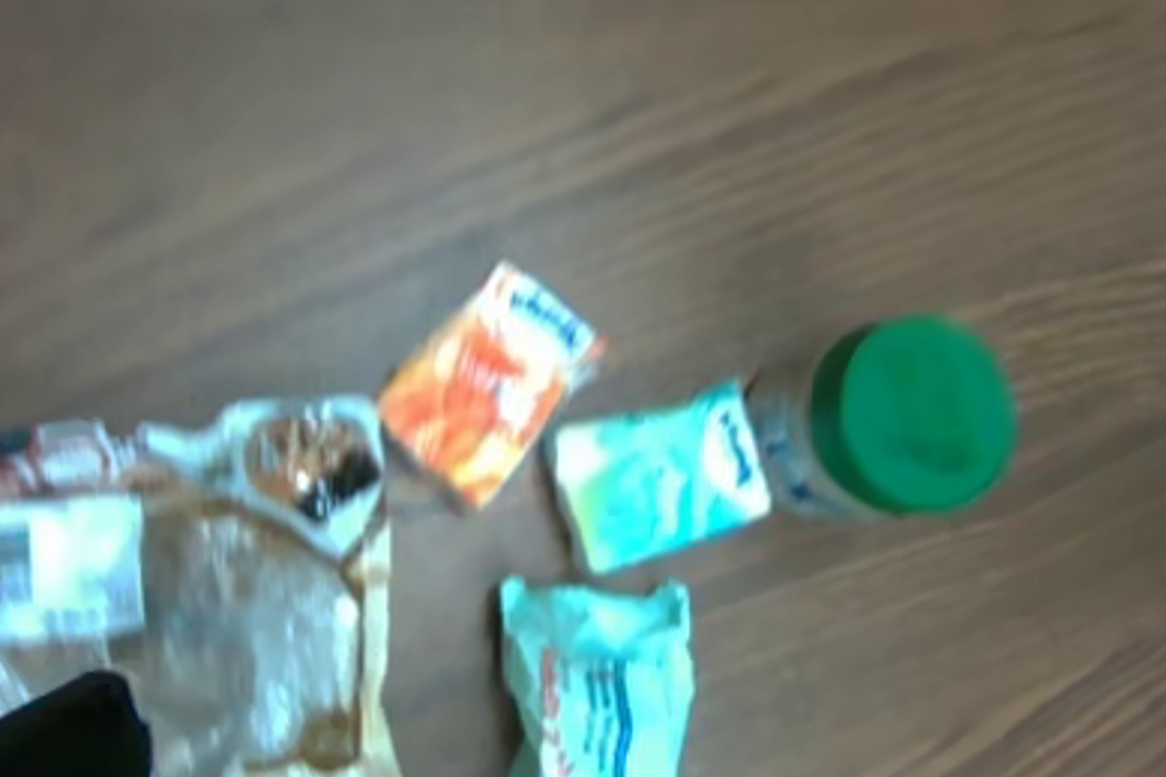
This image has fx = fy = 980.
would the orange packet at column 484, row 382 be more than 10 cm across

no

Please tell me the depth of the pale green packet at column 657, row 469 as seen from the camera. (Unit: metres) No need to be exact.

Close to 0.35 m.

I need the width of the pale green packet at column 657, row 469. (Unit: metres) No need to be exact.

Approximately 0.05 m.

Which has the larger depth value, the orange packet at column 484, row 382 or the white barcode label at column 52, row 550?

That's the orange packet.

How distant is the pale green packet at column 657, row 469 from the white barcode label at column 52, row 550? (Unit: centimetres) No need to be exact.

About 19 cm, straight-line.

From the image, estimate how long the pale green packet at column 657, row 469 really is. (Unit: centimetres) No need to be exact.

I'd guess 7 cm.

